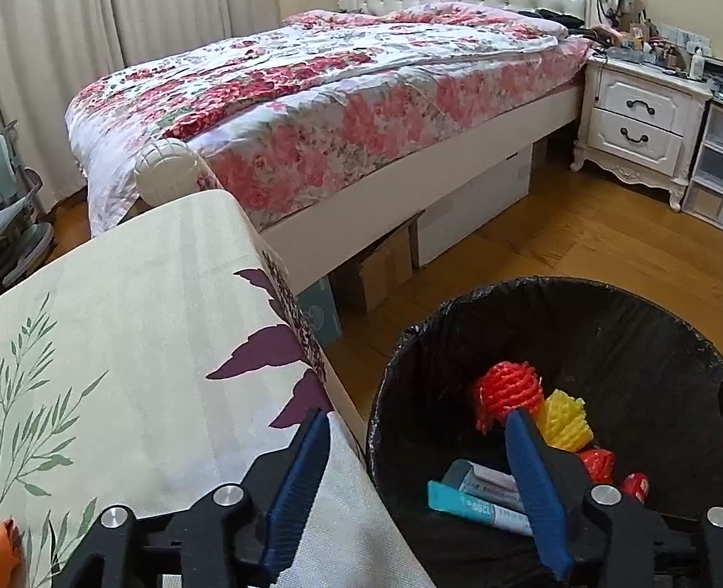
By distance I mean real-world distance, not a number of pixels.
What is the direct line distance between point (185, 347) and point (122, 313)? 7.0 centimeters
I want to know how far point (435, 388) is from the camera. 29.7 centimeters
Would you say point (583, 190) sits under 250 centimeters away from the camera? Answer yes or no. Yes
